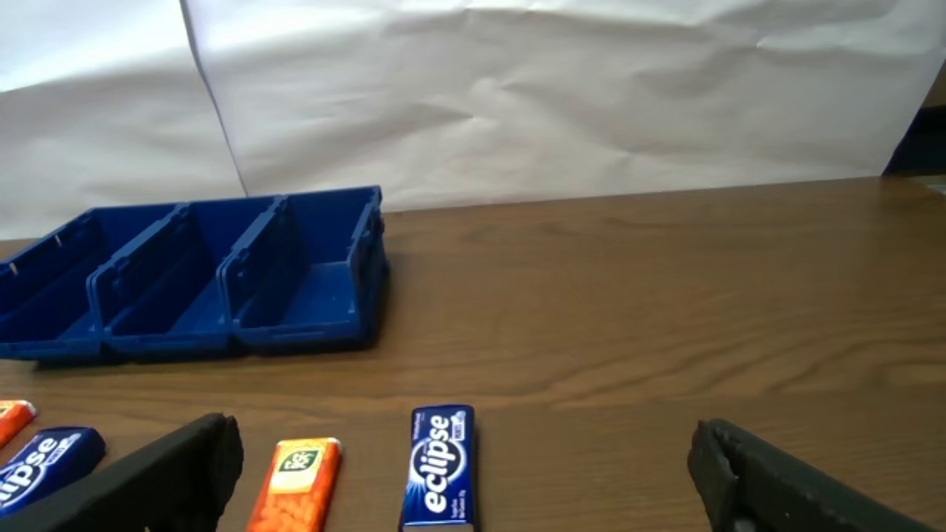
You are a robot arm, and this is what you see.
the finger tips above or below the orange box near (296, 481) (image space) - Above
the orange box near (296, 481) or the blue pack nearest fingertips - The blue pack
